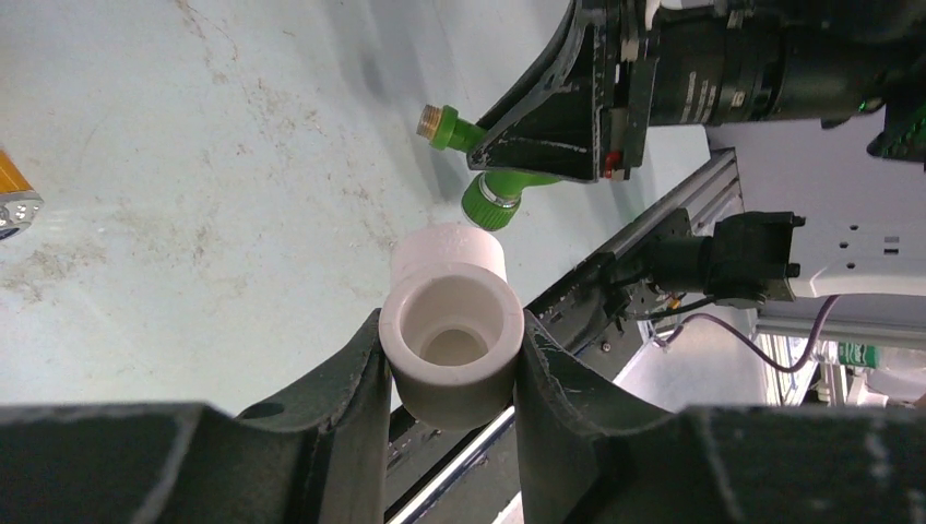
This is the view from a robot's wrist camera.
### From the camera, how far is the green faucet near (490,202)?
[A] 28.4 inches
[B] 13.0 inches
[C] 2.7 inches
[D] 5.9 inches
[B]

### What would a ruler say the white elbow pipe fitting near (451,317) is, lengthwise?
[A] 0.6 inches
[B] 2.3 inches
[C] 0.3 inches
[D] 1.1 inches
[B]

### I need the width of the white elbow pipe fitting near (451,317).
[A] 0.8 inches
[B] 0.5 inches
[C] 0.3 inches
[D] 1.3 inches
[D]

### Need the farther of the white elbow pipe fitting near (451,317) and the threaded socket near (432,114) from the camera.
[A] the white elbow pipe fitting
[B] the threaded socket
[B]

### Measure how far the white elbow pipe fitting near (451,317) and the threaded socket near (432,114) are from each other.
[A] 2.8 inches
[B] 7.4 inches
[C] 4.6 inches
[B]

